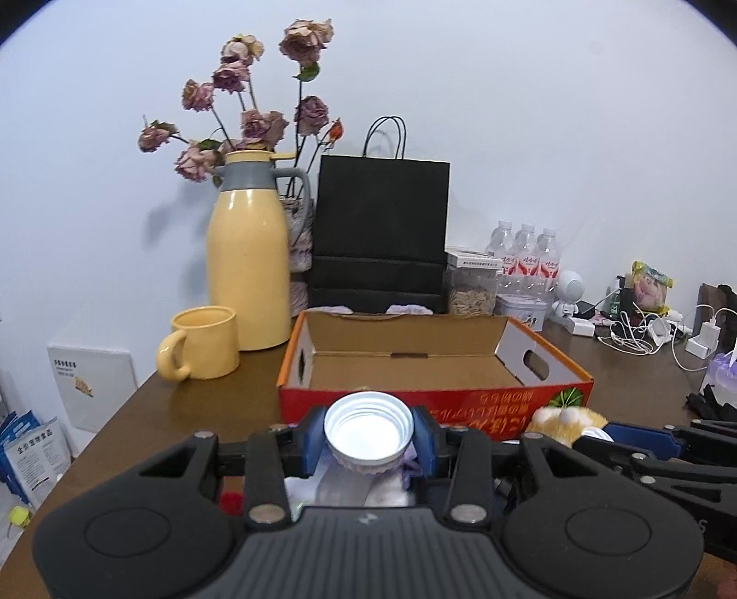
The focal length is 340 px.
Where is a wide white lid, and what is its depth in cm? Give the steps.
Position in the image: (369, 431)
Edges: (368, 391), (368, 473)
Apparent size = 473 − 391 = 82 px
True size ≈ 3.5 cm
Depth = focal length × true size ÷ apparent size = 340 × 3.5 ÷ 82 = 14.5 cm
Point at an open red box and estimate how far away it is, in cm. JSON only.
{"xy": [433, 396], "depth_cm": 29.8}
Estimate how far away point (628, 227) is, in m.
0.73
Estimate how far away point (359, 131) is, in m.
0.66
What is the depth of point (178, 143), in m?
0.64
